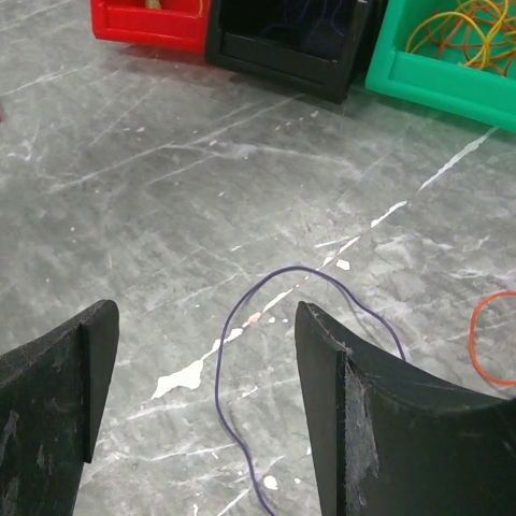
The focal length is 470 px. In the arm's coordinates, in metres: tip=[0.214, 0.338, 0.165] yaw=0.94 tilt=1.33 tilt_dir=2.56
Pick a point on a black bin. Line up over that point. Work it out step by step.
Black bin: at (299, 27)
Spot straight below the gripper: (265, 395)
Offset right in the image ≈ 0.041 m
Offset up in the image ≈ 0.306 m
Image right, in the arm's axes = (cos(yaw), sin(yaw)) = (cos(0.94), sin(0.94)) = (0.590, 0.808)
Image up, in the arm's axes = (-sin(yaw), cos(yaw)) = (-0.808, 0.590)
Move = offset right · image right + offset up · image up = 0.041 · (0.590, 0.808) + 0.306 · (-0.808, 0.590) = (-0.223, 0.214) m
New position = tip + move = (0.214, 0.338) + (-0.223, 0.214) = (-0.009, 0.552) m
Distance to move = √((-0.223)² + 0.214²) = 0.309 m
Already lined up (within 0.02 m)? 0.309 ≥ 0.02, so no
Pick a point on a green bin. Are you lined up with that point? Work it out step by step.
Green bin: at (421, 77)
Spot straight below the gripper: (265, 395)
Offset right in the image ≈ 0.118 m
Offset up in the image ≈ 0.196 m
Image right, in the arm's axes = (cos(yaw), sin(yaw)) = (cos(0.94), sin(0.94)) = (0.590, 0.808)
Image up, in the arm's axes = (-sin(yaw), cos(yaw)) = (-0.808, 0.590)
Move = offset right · image right + offset up · image up = 0.118 · (0.590, 0.808) + 0.196 · (-0.808, 0.590) = (-0.089, 0.211) m
New position = tip + move = (0.214, 0.338) + (-0.089, 0.211) = (0.125, 0.549) m
Distance to move = √((-0.089)² + 0.211²) = 0.229 m
Lined up (within 0.02 m)? 0.229 ≥ 0.02, so no
